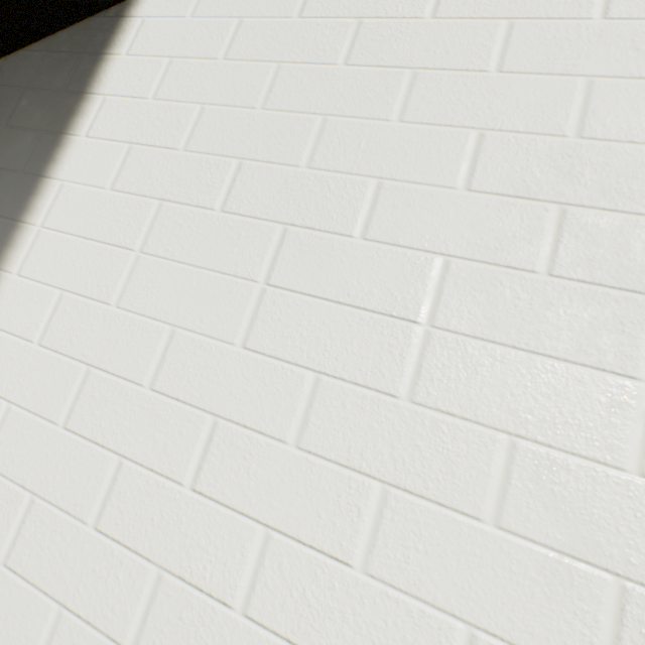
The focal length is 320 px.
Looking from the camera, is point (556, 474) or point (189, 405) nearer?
point (556, 474)

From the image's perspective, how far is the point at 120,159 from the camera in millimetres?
1010

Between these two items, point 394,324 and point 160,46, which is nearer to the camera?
point 394,324

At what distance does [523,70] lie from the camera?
785 mm

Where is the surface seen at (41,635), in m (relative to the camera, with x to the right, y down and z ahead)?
(-0.63, 0.70, 0.72)

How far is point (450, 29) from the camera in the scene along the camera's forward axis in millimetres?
857

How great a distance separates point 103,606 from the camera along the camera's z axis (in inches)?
27.8

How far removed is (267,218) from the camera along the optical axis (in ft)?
2.77

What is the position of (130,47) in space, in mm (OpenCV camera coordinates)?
(-670, -959, 1126)

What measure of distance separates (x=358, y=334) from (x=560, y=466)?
0.45 metres

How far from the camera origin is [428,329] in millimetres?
693

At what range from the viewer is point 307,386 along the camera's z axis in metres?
0.72

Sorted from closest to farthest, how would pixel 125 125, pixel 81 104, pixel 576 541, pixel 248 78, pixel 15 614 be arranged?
pixel 576 541 → pixel 15 614 → pixel 248 78 → pixel 125 125 → pixel 81 104

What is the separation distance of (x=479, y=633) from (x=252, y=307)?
76 centimetres

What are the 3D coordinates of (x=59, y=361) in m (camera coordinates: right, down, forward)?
(-0.72, 0.11, 0.88)

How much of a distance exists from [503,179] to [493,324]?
1.11 feet

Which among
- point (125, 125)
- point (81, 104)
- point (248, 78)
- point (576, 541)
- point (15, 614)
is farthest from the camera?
point (81, 104)

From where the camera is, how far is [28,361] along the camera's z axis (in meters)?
0.90

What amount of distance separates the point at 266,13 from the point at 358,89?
0.46 m

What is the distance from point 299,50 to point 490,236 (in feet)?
2.60

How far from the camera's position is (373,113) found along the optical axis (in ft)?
2.79

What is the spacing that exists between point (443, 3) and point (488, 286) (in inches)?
32.3

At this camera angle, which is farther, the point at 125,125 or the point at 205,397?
the point at 125,125
